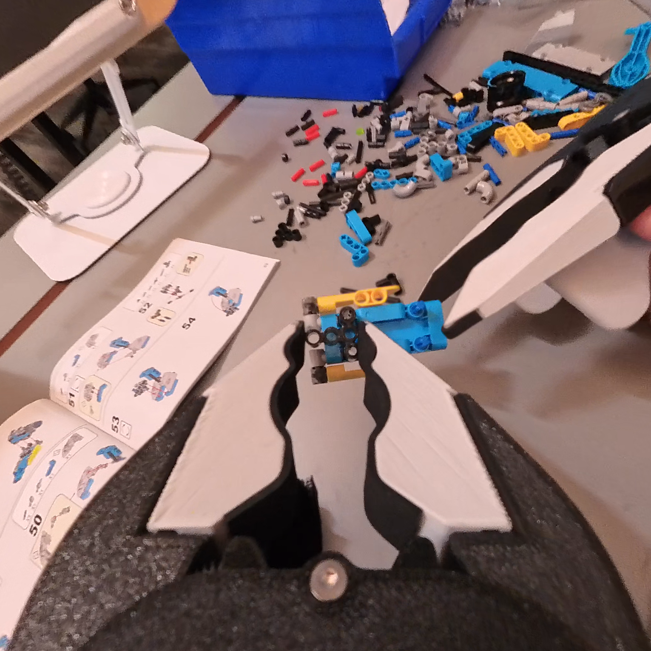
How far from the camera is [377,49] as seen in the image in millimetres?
348

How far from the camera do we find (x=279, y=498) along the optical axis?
0.067 meters

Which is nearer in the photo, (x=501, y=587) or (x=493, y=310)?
(x=501, y=587)

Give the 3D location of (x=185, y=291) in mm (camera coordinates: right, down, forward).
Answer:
(-125, -27, 311)

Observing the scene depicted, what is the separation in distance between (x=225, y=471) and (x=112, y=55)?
38.1 cm

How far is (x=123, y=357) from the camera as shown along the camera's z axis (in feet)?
0.894

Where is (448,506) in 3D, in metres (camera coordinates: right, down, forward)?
(0.024, 0.035, 0.062)

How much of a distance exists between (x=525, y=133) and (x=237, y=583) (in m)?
0.366

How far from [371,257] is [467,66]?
26.7cm

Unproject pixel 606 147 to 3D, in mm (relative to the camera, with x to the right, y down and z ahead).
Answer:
(124, -77, 157)

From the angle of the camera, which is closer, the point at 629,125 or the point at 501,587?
the point at 501,587

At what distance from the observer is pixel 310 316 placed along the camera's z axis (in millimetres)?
158

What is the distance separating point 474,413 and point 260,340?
20.0 centimetres

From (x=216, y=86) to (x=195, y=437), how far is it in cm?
54.2

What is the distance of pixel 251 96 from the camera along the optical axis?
1.572ft

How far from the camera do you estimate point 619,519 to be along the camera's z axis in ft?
0.501

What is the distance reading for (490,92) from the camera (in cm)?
32.7

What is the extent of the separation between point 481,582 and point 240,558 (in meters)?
0.038

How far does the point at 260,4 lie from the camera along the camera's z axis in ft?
1.207

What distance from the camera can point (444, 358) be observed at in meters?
0.220
